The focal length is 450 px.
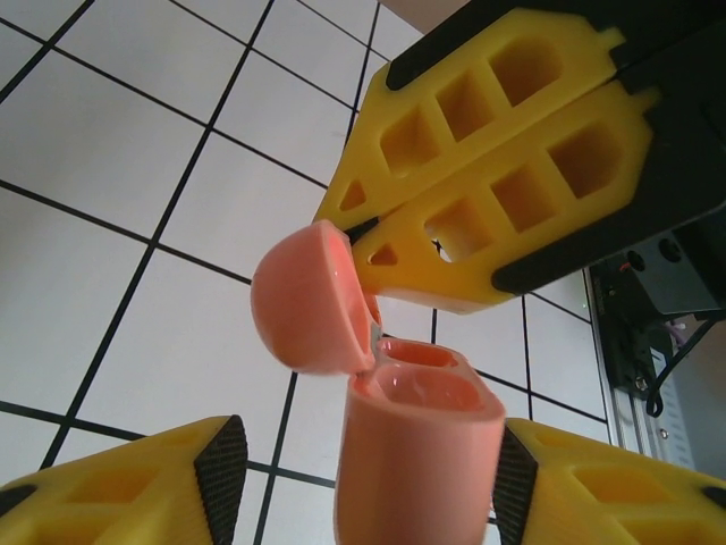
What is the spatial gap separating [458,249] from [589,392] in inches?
14.98

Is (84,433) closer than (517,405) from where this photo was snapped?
Yes

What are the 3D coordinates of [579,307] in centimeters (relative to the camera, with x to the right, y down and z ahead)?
(22.2, 3.3, 45.4)

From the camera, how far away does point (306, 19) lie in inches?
16.32

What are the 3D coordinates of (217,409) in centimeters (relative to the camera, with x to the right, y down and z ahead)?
(-7.5, 7.0, 23.4)

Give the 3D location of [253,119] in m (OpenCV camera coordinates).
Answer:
(-0.079, -0.114, 0.330)

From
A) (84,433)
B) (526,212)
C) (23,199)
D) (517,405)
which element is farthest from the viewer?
(517,405)

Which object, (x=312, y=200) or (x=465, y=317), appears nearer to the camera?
(x=312, y=200)

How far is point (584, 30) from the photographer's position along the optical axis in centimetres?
7.3

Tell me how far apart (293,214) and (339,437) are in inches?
5.94

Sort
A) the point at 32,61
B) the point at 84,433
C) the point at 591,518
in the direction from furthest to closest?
the point at 32,61, the point at 84,433, the point at 591,518

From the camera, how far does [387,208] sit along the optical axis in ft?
0.284

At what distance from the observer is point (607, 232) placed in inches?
2.88

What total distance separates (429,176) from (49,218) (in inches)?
8.92

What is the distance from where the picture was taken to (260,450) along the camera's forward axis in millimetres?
237

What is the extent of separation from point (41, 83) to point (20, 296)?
0.432 feet

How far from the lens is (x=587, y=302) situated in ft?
1.524

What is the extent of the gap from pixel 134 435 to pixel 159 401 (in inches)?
0.73

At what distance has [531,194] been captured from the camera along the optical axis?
0.081 m

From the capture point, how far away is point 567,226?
7.6 centimetres

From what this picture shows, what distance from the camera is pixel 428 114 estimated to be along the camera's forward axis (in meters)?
0.083

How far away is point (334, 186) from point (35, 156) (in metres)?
0.229

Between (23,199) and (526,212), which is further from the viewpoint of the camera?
(23,199)
